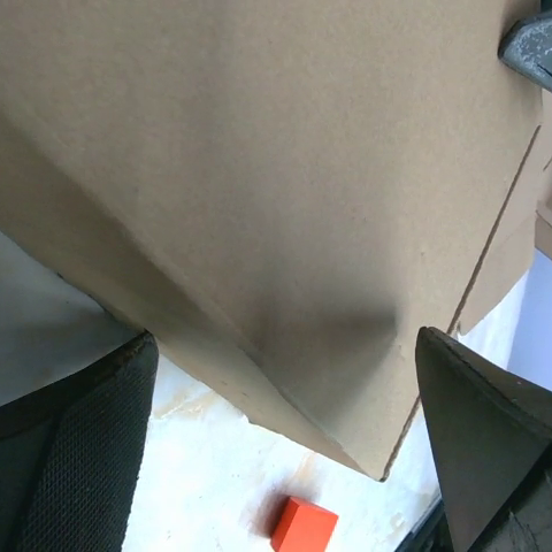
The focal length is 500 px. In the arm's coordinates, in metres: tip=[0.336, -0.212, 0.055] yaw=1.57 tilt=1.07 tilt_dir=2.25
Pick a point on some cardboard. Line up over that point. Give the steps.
Cardboard: at (246, 158)
Going straight down, the gripper lands at: (290, 340)
Gap right in the image ~ -0.045 m
Gap up in the image ~ 0.056 m
Image right, in the arm's axes = (cos(yaw), sin(yaw)) = (cos(1.57), sin(1.57)) = (0.001, 1.000)
Image up, in the arm's axes = (-sin(yaw), cos(yaw)) = (-1.000, 0.001)
Move = gap right * image right + gap up * image up = -0.045 * (0.001, 1.000) + 0.056 * (-1.000, 0.001) = (-0.056, -0.045) m
Goal = tip + move = (0.336, -0.212) + (-0.056, -0.045) = (0.280, -0.257) m
Length of the move = sqrt((-0.056)**2 + (-0.045)**2) = 0.072 m
Lined up already (within 0.02 m)? 0.072 >= 0.02, so no
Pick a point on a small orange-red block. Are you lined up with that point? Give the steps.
Small orange-red block: at (307, 523)
Going straight down, the gripper lands at: (290, 340)
Gap right in the image ~ 0.060 m
Gap up in the image ~ -0.130 m
Image right, in the arm's axes = (cos(yaw), sin(yaw)) = (cos(1.57), sin(1.57)) = (0.001, 1.000)
Image up, in the arm's axes = (-sin(yaw), cos(yaw)) = (-1.000, 0.001)
Move = gap right * image right + gap up * image up = 0.060 * (0.001, 1.000) + (-0.130) * (-1.000, 0.001) = (0.130, 0.060) m
Goal = tip + move = (0.336, -0.212) + (0.130, 0.060) = (0.466, -0.152) m
Length of the move = sqrt(0.130**2 + 0.060**2) = 0.143 m
Lined up (within 0.02 m)? 0.143 >= 0.02, so no
